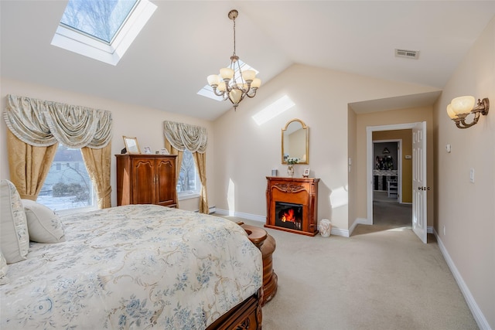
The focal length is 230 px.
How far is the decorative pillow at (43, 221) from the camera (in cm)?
142.7
